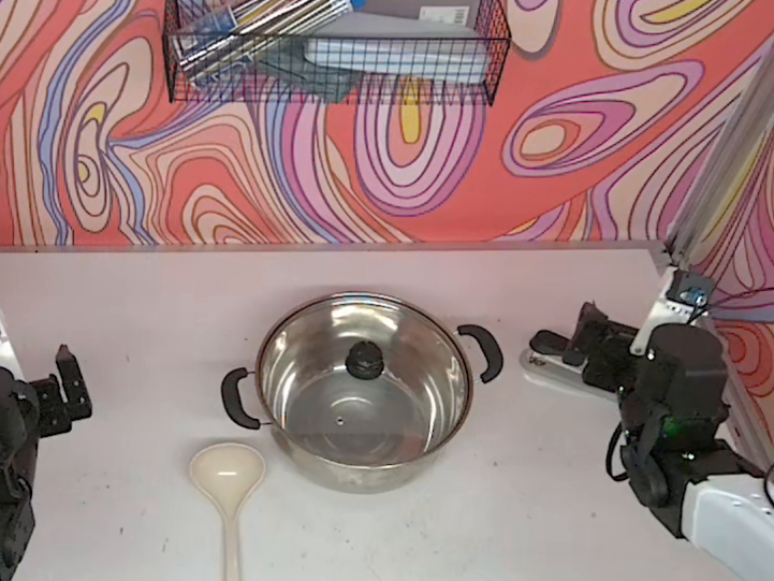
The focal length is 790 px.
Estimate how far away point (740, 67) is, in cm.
104.1
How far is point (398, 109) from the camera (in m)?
1.095
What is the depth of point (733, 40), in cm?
100.2
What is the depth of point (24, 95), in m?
1.061
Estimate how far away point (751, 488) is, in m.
0.603
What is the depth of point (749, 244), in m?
1.105
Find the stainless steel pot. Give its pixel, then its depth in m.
(352, 391), 1.059 m
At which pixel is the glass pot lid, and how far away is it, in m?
(360, 379), 0.915 m
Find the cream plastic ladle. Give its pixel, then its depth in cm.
(233, 471), 94.6 cm
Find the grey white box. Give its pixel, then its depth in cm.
(406, 30), 89.6 cm
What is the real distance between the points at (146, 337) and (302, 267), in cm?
28.4
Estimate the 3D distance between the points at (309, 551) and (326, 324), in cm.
26.7
